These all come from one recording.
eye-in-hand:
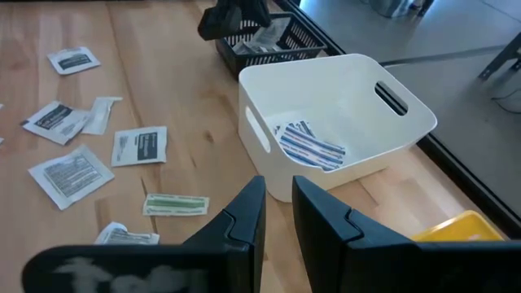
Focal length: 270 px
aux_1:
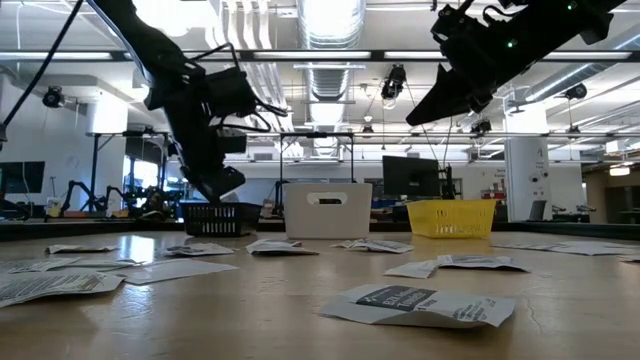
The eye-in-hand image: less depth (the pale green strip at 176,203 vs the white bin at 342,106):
the pale green strip
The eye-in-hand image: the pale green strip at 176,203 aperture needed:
0.02 meters
